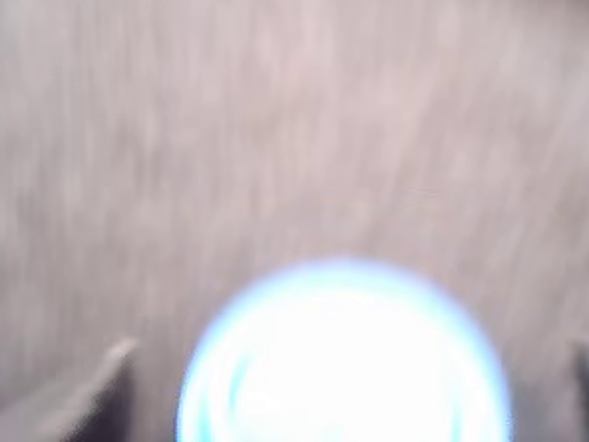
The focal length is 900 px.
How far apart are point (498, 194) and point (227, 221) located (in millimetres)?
47

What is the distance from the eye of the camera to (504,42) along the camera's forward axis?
7.02 inches

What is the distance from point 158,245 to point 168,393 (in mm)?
26

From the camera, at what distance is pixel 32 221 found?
152 millimetres

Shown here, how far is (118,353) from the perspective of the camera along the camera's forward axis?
128 mm

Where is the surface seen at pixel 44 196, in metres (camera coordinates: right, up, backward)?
(-0.043, 0.004, -0.155)

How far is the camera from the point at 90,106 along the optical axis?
0.167 m

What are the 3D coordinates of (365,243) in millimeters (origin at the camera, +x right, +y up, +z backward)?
(12, -4, -151)

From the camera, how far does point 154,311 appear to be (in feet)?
0.470

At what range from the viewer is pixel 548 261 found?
0.149 meters

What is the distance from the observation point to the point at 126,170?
15.9cm

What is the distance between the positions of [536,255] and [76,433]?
0.079 m

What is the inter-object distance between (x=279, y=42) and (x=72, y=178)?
1.94 inches

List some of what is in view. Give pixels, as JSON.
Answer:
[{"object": "blue coffee capsule", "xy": [345, 435]}]

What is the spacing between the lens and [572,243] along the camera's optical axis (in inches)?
5.95
